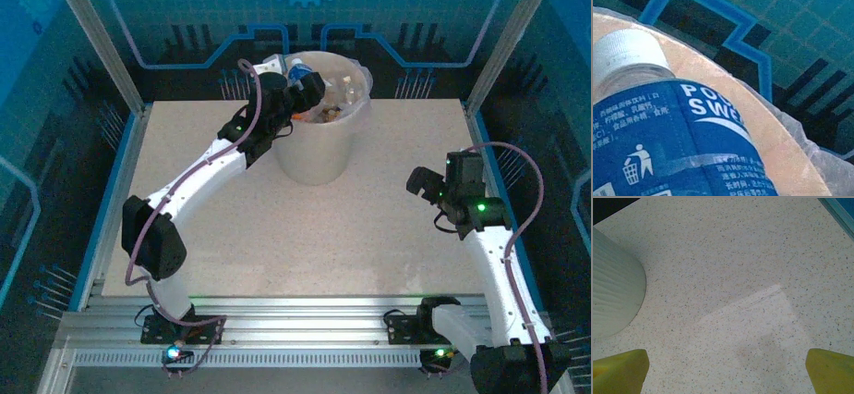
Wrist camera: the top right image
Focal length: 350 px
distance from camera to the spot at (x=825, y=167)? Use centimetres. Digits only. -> 25.3
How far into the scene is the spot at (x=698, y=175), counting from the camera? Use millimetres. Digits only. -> 78
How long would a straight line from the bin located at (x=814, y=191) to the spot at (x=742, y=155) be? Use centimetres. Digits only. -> 18.0
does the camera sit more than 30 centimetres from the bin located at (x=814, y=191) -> No
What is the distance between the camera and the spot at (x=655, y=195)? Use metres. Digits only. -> 0.075
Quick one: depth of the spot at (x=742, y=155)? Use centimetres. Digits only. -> 9.0
